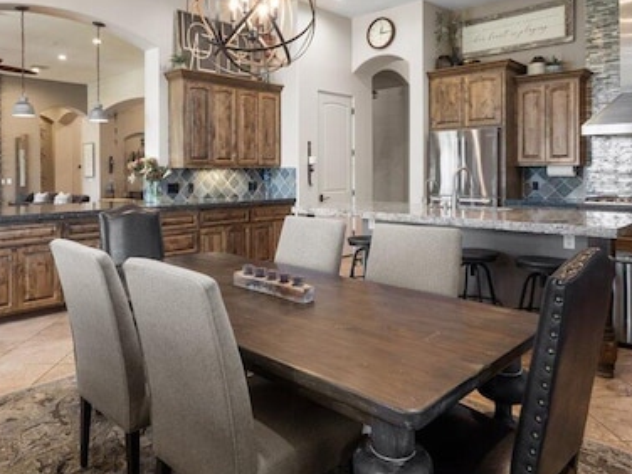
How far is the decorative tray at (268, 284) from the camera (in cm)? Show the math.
Opposite edges: (234, 272), (314, 295)
True size ≈ 36.6 cm
Size in pixels = √((314 − 234)² + (295 − 272)²) = 83 px
Focal length ≈ 500 px
Depth = focal length × true size ÷ size in pixels = 500 × 36.6 ÷ 83 = 220.5 cm
